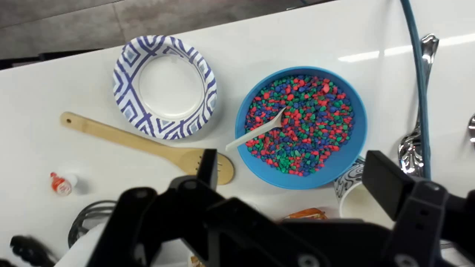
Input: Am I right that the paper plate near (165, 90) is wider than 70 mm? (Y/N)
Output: Y
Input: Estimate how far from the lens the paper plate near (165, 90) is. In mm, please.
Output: approximately 421 mm
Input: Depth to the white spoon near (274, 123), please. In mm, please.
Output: approximately 391 mm
